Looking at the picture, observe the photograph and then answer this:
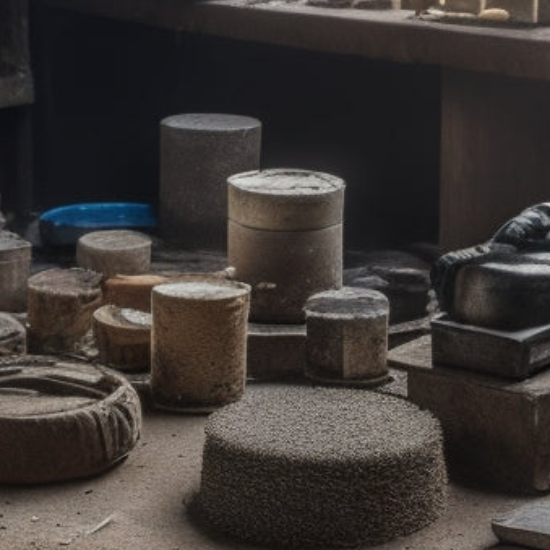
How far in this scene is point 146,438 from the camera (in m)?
2.92

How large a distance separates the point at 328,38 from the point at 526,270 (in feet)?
6.35

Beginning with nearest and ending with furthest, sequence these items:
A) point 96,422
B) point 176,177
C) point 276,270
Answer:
point 96,422 → point 276,270 → point 176,177

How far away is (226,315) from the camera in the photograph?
116 inches

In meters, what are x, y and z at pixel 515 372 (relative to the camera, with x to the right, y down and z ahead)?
(0.34, 0.14, 2.75)

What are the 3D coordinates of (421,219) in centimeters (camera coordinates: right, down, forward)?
(37, -14, 487)

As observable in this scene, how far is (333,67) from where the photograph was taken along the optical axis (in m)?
4.94

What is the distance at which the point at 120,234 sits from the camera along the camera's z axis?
140 inches

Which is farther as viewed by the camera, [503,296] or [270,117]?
[270,117]

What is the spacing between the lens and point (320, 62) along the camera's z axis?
16.3ft

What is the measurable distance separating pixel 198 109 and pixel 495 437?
268 centimetres

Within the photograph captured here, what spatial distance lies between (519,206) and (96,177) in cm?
163

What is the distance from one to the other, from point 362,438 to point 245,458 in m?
0.17

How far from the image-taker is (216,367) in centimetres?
300

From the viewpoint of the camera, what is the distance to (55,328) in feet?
10.4

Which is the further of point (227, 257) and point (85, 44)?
point (85, 44)

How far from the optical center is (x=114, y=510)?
2.64m

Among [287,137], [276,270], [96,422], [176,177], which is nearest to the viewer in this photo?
[96,422]

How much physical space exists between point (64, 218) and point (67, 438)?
4.66ft

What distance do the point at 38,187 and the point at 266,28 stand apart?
1224mm

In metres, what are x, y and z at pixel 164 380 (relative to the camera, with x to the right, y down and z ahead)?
(-0.17, 0.17, 3.02)

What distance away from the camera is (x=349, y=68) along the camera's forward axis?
490 centimetres
